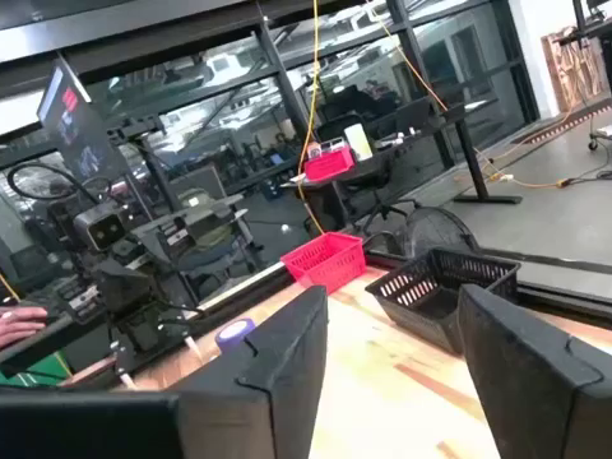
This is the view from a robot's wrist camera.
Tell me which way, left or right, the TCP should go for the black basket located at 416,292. Right
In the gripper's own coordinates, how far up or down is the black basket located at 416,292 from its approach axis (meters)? 0.205 m down
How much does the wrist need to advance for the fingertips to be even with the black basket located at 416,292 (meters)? 0.371 m
